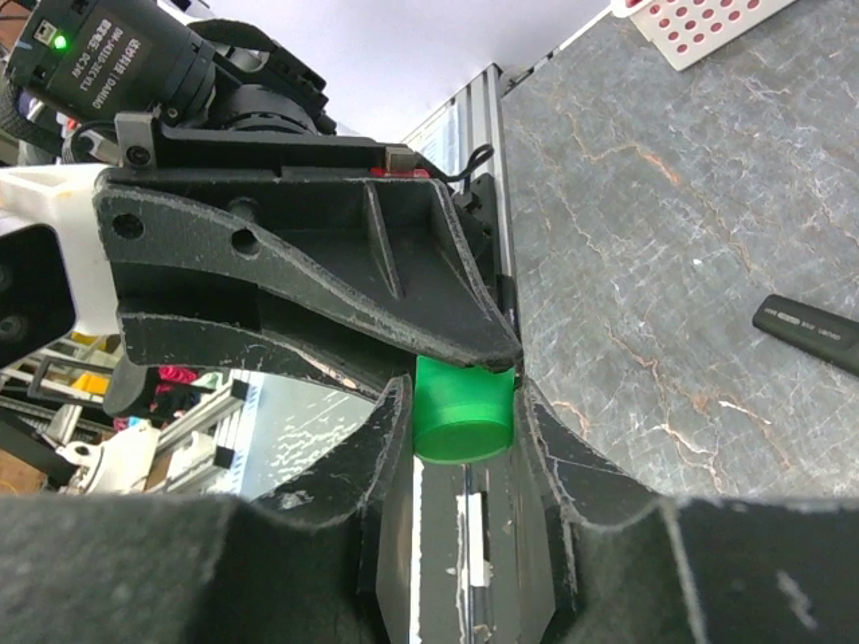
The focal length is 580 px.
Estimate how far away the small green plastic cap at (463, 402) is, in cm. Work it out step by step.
True size ~ 2.3 cm
Edges: (462, 464), (464, 368)
Size in pixels = sqrt((464 - 462)**2 + (464 - 368)**2) = 96 px
Distance = focal length * true size / size in pixels = 580 * 2.3 / 96 = 13.9 cm
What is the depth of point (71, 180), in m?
0.172
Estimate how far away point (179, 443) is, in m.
0.955
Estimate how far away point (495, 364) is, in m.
0.146
